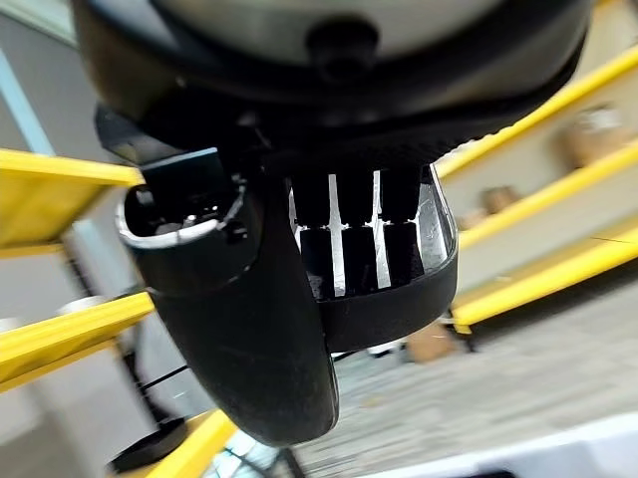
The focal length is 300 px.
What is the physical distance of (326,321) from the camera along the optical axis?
0.10m

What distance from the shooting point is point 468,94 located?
4.6 centimetres

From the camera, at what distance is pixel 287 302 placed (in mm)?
77

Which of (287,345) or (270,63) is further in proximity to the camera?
(287,345)

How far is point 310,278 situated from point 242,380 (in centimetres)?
3.7

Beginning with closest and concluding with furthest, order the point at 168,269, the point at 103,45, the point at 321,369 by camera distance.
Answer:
the point at 103,45, the point at 168,269, the point at 321,369

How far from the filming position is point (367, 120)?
49 millimetres

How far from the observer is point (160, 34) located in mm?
40

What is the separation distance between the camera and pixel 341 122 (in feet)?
0.16

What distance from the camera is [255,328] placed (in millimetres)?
78

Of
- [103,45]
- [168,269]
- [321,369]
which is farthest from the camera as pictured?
[321,369]

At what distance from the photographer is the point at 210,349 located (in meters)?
0.08

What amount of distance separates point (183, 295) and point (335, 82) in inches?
2.18

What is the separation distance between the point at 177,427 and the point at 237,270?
936 mm

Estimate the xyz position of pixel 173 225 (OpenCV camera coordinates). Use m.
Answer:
(-0.032, -0.005, 0.066)

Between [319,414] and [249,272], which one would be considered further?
[319,414]

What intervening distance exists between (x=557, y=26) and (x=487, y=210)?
1811mm

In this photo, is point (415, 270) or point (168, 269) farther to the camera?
point (415, 270)

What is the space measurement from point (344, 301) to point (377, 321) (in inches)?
0.59

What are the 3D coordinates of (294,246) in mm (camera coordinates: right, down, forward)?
(-6, -1, 75)

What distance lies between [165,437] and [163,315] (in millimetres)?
884

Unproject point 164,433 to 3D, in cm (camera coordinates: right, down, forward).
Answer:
(-39.5, 47.7, 77.6)

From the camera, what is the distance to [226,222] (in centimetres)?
6.3
